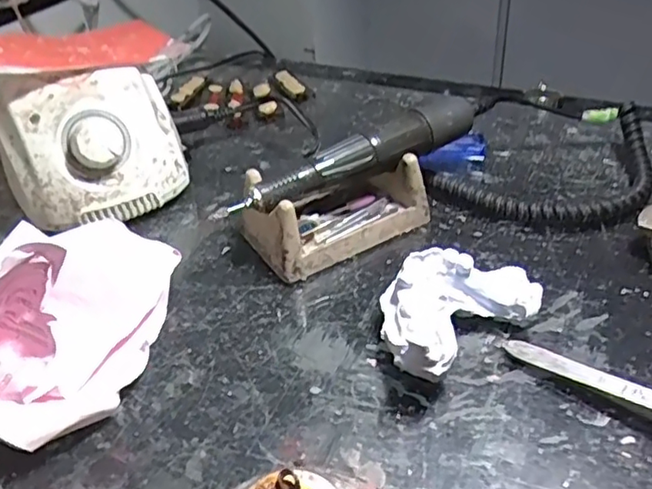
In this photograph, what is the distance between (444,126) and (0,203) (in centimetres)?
30.3

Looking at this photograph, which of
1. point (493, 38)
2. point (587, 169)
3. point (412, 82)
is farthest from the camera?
point (493, 38)

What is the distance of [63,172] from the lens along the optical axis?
354 millimetres

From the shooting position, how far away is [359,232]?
0.337 meters

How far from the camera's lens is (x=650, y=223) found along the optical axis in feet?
1.031

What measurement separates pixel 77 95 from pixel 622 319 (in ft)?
1.072

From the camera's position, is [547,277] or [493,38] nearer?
[547,277]

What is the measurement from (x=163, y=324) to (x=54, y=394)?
62 mm

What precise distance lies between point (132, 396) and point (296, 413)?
77 mm

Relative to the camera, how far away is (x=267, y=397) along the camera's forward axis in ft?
0.878

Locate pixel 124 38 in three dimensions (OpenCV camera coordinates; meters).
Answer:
(-0.143, -0.146, 0.423)

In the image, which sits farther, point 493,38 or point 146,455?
point 493,38

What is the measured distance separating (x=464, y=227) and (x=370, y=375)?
0.127m

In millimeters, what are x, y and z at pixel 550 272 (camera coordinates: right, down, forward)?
(120, 15, 319)

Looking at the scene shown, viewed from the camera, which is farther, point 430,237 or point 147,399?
point 430,237

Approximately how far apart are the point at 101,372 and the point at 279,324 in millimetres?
86

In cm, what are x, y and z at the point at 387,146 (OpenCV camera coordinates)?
(3.5, -5.6, 34.1)

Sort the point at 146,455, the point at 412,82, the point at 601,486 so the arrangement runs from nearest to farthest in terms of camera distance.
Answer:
the point at 601,486 → the point at 146,455 → the point at 412,82

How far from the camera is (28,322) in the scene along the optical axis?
252mm

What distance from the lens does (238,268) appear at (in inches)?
13.39

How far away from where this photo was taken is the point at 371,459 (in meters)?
0.239

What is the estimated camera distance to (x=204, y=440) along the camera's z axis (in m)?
0.252

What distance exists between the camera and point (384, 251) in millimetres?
346
